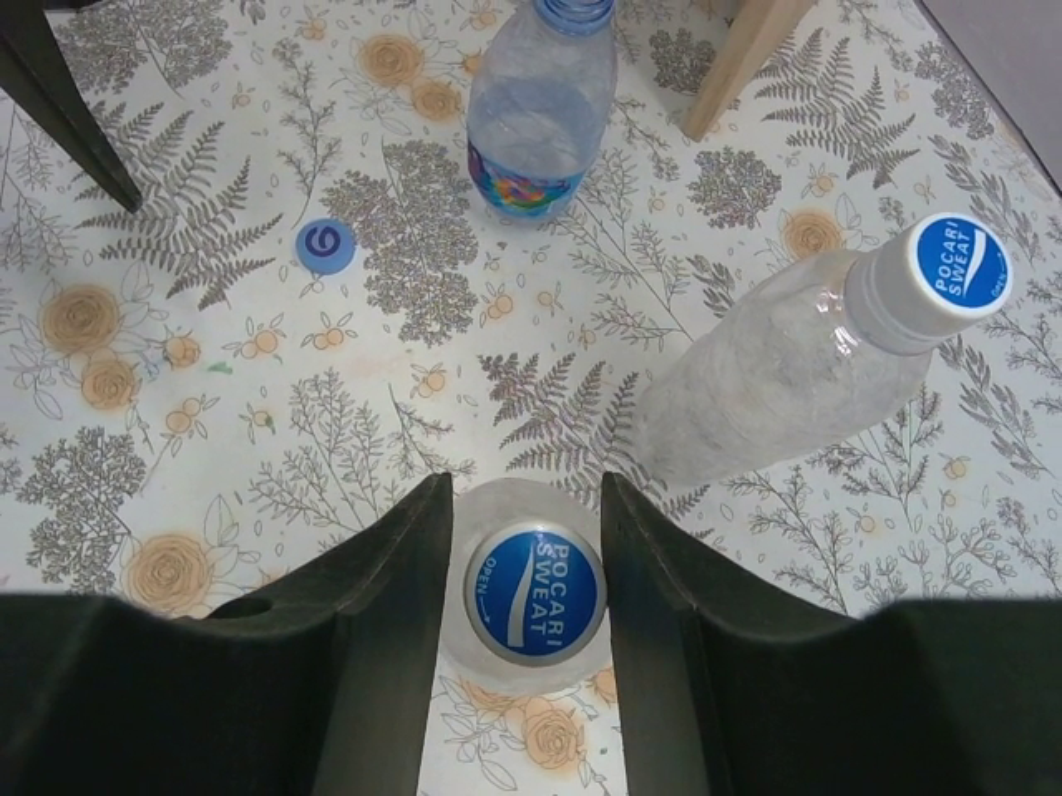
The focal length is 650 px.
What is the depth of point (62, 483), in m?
0.325
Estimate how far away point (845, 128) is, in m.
0.432
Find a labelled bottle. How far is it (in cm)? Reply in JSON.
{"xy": [525, 622], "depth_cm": 12.2}
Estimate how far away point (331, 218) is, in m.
0.369
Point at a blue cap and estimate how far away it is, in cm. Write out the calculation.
Position in the image: (326, 247)
Opposite edges: (296, 247), (355, 247)
Apparent span = 355 - 296 = 59 px
True span ≈ 3.3 cm
Depth = focal length · true span / apparent span = 650 · 3.3 / 59 = 36.4 cm
